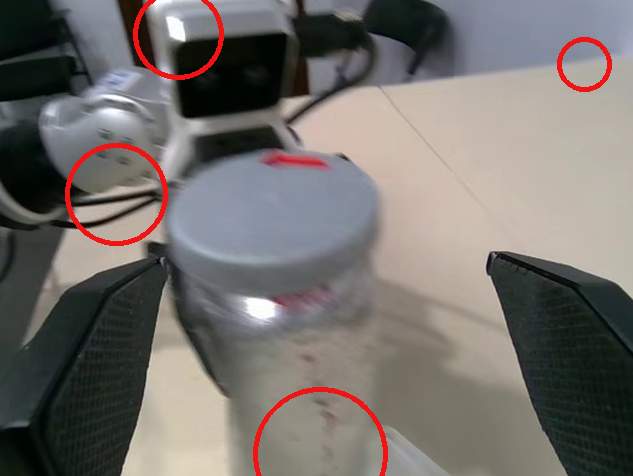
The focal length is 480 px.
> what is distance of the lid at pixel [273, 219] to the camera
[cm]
9.4
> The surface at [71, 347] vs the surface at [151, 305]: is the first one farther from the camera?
No.
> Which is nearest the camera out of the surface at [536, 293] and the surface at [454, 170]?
surface at [536, 293]
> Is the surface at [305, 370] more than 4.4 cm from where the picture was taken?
Yes.
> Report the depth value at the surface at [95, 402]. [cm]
6.5
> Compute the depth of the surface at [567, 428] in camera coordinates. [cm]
7.8
